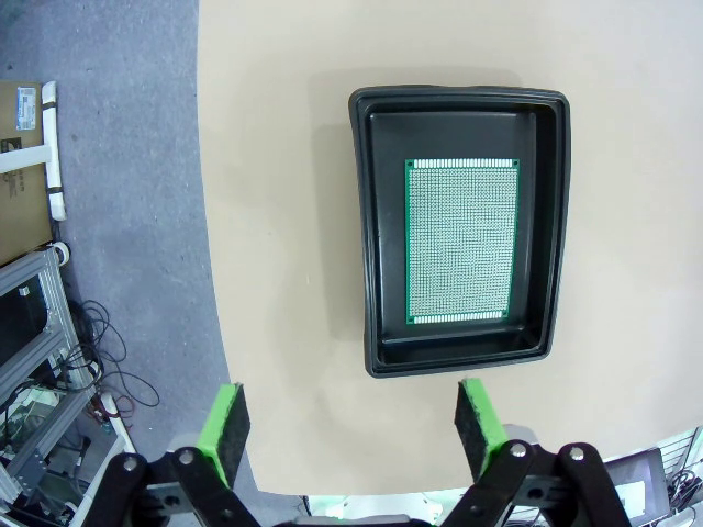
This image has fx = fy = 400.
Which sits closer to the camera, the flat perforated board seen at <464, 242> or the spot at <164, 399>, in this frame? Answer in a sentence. For the flat perforated board seen at <464, 242> versus the spot at <164, 399>, closer to the camera is the flat perforated board seen at <464, 242>.
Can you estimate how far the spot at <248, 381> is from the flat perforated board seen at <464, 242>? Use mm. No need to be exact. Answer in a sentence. Taking depth into account, the flat perforated board seen at <464, 242> and the spot at <248, 381> are 204 millimeters apart.
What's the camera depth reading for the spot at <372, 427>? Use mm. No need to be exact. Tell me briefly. The depth of the spot at <372, 427> is 330 millimeters.
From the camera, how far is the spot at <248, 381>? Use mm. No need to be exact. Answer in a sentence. From where the picture was taken, the spot at <248, 381> is about 312 millimeters away.
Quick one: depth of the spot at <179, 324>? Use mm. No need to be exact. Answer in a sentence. The picture puts the spot at <179, 324> at a depth of 1305 millimeters.
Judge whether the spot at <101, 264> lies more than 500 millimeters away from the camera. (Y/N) Y
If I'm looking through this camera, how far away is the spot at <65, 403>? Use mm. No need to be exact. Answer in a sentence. The distance between the lens and the spot at <65, 403> is 1113 millimeters.
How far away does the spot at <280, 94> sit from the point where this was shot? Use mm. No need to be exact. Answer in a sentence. The distance between the lens and the spot at <280, 94> is 236 millimeters.
